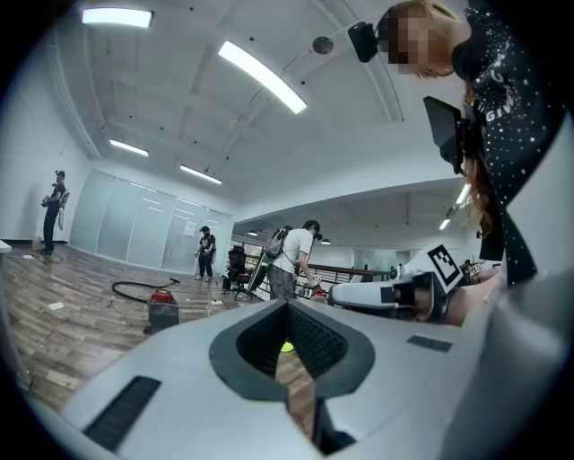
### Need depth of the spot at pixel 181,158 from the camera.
3.69 metres

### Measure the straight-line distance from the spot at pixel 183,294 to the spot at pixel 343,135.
4.74 metres

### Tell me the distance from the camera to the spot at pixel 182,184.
3.99 metres

